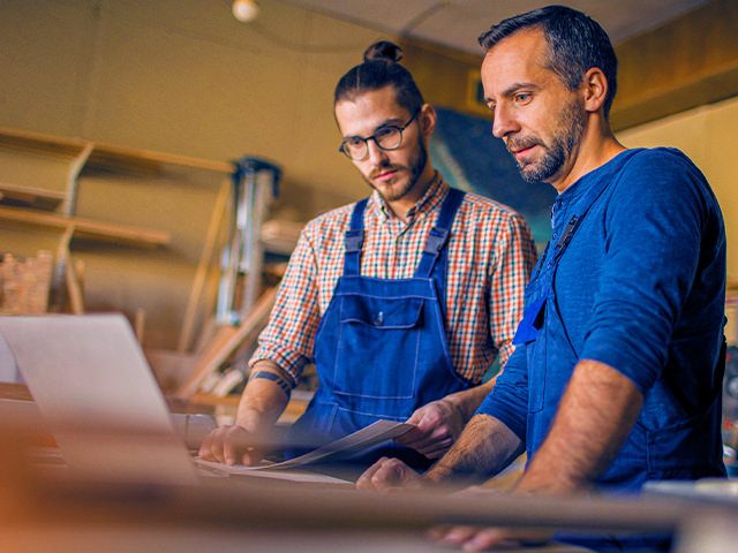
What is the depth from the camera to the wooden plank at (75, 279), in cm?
414.8
